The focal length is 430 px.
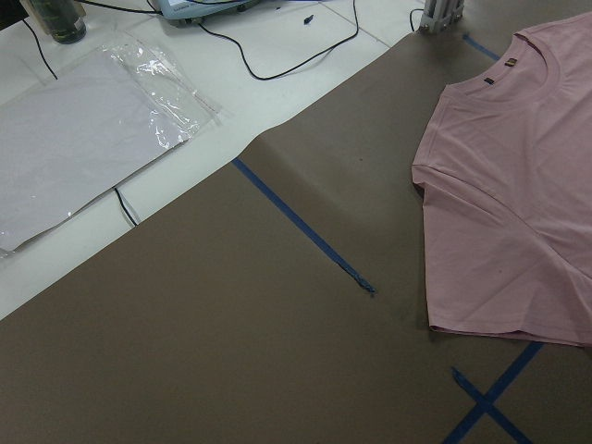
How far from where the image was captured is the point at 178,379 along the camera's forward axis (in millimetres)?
437

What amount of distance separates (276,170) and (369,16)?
1.606ft

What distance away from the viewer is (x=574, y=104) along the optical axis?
0.580m

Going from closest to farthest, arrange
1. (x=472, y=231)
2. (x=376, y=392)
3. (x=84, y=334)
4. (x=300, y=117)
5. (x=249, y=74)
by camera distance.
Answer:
1. (x=376, y=392)
2. (x=84, y=334)
3. (x=472, y=231)
4. (x=300, y=117)
5. (x=249, y=74)

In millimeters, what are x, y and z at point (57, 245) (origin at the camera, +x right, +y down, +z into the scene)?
(-354, 31, 638)

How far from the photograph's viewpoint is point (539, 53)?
2.071ft

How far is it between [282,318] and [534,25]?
59.4cm

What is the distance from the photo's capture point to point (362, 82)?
622mm

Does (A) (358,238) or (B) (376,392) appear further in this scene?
(A) (358,238)

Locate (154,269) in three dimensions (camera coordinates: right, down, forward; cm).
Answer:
(-16.5, 5.2, 49.7)

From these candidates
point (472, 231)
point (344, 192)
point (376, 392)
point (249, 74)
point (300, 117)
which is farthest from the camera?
point (249, 74)

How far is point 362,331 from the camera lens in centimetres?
44.9

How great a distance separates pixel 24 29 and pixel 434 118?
860 mm

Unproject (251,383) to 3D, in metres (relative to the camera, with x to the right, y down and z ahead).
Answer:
(-0.045, 0.159, 0.431)

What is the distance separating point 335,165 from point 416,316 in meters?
0.215

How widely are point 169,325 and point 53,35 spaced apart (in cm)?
71.9

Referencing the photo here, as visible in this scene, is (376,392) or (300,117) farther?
(300,117)

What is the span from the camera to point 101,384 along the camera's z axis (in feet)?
1.440

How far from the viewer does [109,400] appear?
431 millimetres

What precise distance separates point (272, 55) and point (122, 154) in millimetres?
334

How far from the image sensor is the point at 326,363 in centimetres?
43.6

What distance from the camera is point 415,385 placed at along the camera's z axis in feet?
1.381

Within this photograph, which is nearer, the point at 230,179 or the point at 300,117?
the point at 230,179
